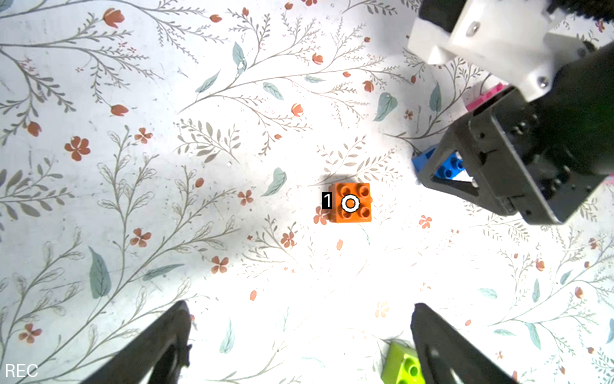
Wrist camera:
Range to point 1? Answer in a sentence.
The camera sees point 1 at a depth of 17.9 centimetres.
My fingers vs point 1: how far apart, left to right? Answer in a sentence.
Compared with the fingertips, point 1 sits off to the side by 3.5 centimetres right.
